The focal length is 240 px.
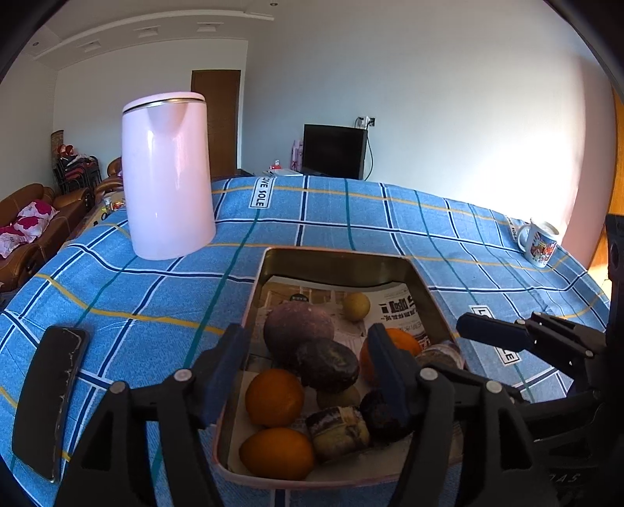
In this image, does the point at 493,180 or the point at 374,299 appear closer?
the point at 374,299

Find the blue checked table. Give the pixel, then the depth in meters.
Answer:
(117,293), 0.211 meters

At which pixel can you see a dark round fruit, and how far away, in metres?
[330,364], 0.122 metres

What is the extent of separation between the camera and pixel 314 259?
0.240m

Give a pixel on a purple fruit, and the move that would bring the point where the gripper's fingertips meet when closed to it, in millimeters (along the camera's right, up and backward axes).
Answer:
(299,329), offset (-4, -5, -18)

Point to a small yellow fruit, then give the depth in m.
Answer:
[355, 307], 0.207 m

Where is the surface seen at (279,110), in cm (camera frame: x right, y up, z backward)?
(-32.0, 198.3, -253.7)

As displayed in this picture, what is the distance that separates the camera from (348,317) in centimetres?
21.2

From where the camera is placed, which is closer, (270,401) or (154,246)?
(270,401)

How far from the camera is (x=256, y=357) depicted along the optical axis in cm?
17.1

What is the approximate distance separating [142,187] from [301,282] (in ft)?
0.746

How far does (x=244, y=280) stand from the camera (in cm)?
25.5

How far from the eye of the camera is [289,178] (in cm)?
43.7

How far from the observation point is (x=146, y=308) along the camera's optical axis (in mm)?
198

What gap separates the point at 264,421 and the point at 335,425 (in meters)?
0.040

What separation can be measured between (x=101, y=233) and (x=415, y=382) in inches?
16.45

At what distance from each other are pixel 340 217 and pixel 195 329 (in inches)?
11.87

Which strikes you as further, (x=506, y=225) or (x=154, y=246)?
(x=506, y=225)

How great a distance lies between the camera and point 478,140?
916mm

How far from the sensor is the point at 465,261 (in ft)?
1.110

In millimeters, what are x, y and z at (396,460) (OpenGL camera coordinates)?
(58, -124, -107)

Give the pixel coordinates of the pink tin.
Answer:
[257,296]
